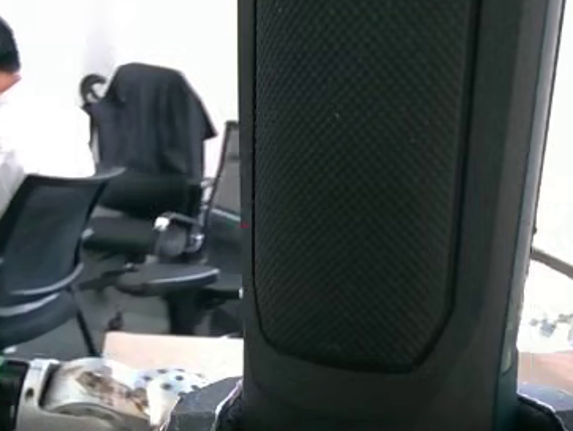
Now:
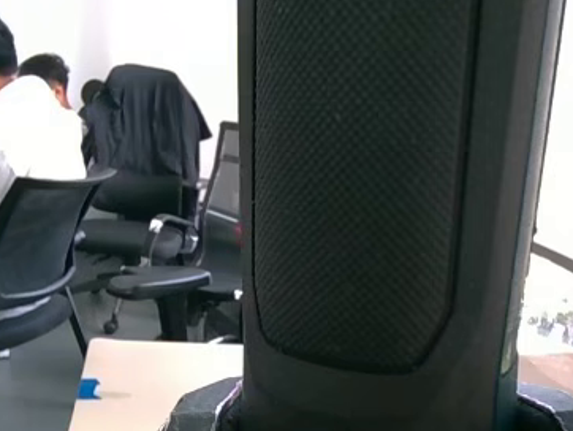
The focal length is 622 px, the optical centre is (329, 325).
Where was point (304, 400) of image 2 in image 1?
on the gripper
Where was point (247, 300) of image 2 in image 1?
on the gripper
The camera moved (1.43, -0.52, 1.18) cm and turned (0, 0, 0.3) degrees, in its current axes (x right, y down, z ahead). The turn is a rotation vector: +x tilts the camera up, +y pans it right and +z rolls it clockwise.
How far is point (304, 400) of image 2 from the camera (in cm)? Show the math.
In image 1: it moves with the camera, so can't triangulate
Depth ≈ 7.0 cm
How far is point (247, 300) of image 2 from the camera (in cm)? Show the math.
In image 1: it moves with the camera, so can't triangulate
Depth ≈ 7.1 cm
